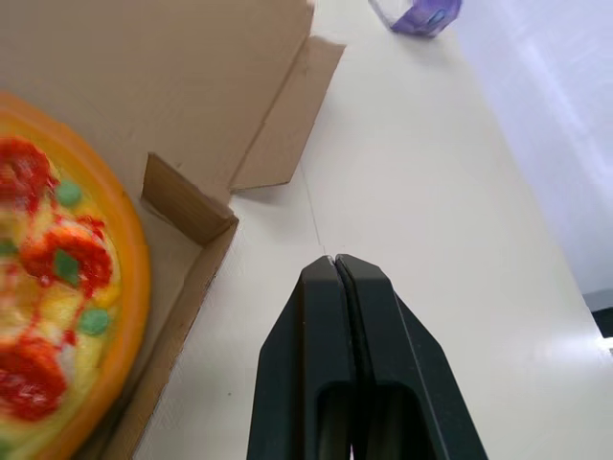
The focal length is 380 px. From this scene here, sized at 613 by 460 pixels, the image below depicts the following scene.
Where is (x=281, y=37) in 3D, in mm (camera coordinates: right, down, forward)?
(-21, -166, 317)

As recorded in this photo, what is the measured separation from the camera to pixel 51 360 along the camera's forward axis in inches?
5.06

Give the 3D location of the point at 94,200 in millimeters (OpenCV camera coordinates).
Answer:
(-92, -14, 163)

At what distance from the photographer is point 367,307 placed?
0.068 meters

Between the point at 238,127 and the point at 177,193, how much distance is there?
9.8cm

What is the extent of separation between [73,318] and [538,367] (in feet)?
1.250

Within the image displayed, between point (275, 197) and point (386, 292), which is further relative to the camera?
point (275, 197)

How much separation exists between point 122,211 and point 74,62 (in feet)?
0.343

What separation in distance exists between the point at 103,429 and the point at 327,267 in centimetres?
12.3

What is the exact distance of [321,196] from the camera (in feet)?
0.917

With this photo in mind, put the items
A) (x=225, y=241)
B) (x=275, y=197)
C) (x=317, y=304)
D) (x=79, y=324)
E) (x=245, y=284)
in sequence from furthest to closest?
1. (x=275, y=197)
2. (x=245, y=284)
3. (x=225, y=241)
4. (x=79, y=324)
5. (x=317, y=304)

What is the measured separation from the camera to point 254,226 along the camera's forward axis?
0.768 ft

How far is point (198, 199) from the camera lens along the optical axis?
0.543ft

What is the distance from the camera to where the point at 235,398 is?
0.181 meters

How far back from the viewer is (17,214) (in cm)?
14.2

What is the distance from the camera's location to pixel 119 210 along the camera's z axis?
0.166 m

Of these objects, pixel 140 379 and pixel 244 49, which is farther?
pixel 244 49

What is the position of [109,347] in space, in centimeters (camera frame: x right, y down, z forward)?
(-7.5, 4.3, 14.2)

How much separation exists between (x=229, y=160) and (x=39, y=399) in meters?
0.157

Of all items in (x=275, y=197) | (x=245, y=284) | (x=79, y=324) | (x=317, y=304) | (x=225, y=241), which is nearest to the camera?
(x=317, y=304)

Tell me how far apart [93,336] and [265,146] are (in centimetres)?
15.7

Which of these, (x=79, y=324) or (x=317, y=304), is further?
(x=79, y=324)

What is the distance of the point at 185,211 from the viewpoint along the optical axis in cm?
17.9
